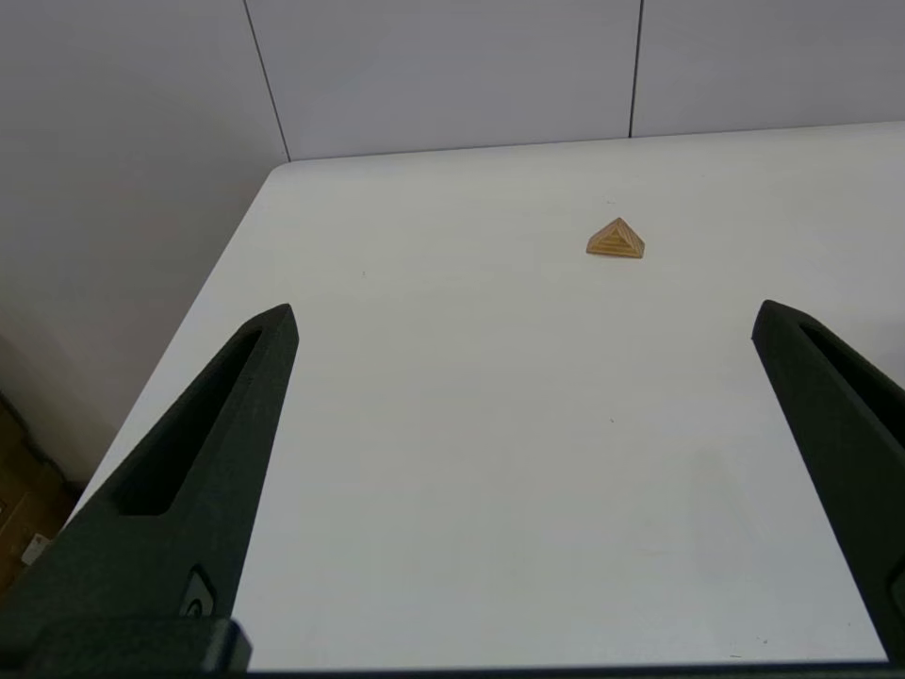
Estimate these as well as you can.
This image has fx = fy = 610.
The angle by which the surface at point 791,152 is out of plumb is 90 degrees.
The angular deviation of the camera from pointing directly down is 50 degrees.
